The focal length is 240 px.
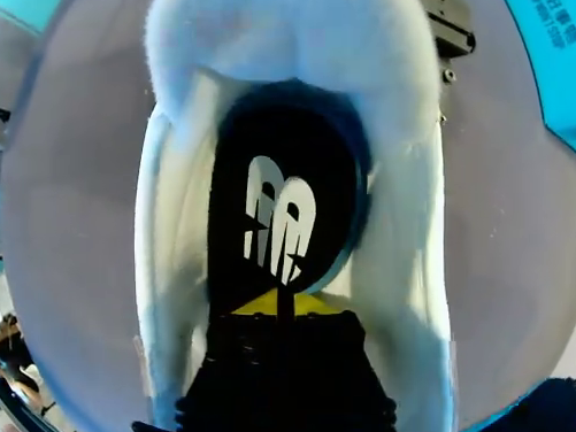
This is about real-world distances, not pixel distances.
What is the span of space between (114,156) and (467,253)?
26.0 cm

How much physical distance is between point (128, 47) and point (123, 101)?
2.09 inches

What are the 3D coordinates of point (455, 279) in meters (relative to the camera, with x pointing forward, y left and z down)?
(0.140, -0.121, 0.048)

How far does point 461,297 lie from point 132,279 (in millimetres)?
241

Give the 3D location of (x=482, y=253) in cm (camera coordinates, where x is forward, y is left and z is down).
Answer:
(13.9, -14.7, 3.1)

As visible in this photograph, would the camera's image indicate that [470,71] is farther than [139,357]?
No

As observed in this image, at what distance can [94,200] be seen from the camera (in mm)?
137

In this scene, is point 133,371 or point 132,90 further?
point 133,371

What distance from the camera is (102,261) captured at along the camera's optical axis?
0.462 feet

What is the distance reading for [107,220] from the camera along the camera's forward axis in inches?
5.44

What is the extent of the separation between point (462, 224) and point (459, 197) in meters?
0.020

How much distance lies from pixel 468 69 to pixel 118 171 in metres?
0.275

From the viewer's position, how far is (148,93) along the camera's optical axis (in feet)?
0.428

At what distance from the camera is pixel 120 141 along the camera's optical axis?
0.133 meters

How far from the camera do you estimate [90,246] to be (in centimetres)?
14.0

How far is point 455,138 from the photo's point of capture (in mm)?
131

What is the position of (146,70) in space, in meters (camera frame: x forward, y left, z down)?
(0.129, 0.102, -0.103)

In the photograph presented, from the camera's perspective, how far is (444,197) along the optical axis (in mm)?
135

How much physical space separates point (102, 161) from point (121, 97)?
49mm

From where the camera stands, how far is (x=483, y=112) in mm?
129
